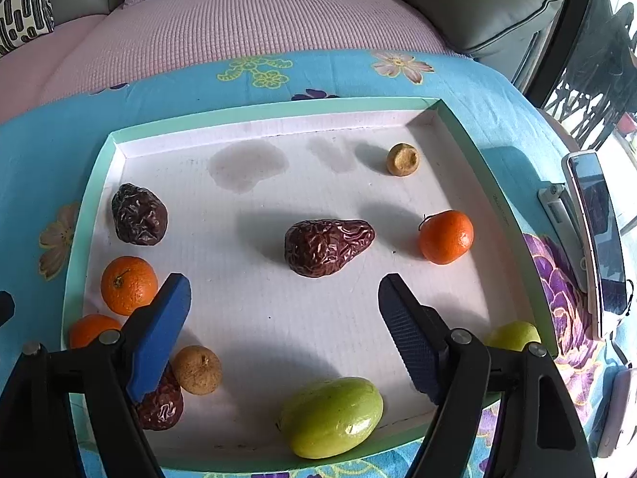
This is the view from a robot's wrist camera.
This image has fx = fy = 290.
Question: If the robot picked up the small brown fruit located at (197, 366), which horizontal direction would it need to carry it to reach the green fruit located at (325, 420)?
Answer: right

Question: When the small brown fruit located at (197, 366) is moved to the dark date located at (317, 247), does it go right or left in the photo?
Answer: right

Question: Using the green fruit located at (325, 420) as the baseline, is the dark date closer to the camera or farther from it?
Answer: farther

Question: Suppose the fingers open to 2.1 inches. Is the dark date too wide to slip between them? (yes/no)
Answer: no

Question: If the robot picked up the dark date and carried it over to the green fruit located at (325, 420), would it move up or down in the image?
Answer: down

